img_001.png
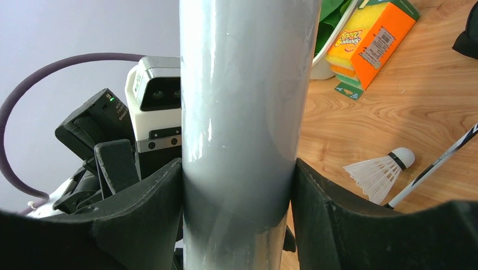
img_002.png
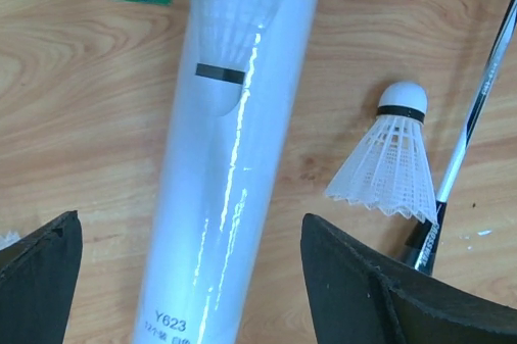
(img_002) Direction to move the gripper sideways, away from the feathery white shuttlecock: left.
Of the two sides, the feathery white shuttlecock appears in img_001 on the right.
